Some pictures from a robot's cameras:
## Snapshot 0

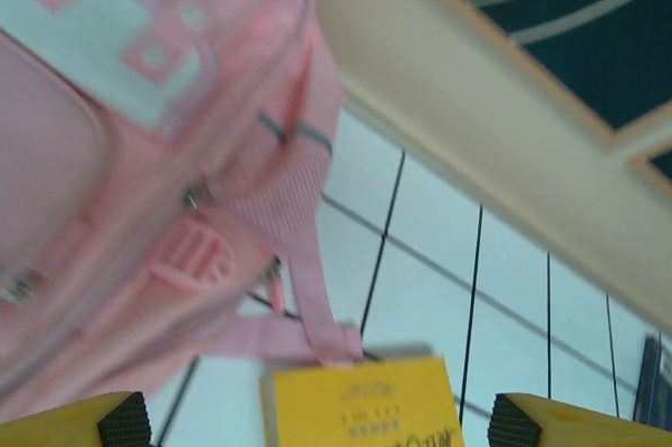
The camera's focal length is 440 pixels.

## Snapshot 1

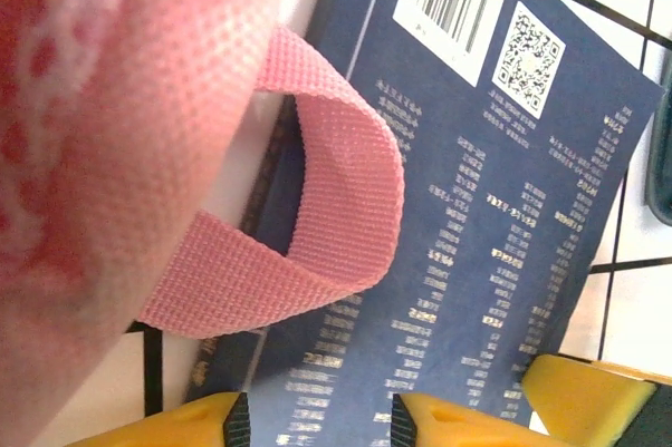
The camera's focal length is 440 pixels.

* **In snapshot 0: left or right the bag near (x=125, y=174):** left
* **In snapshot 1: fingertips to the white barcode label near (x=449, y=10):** 4.1 inches
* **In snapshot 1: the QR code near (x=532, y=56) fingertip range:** 4.7 inches
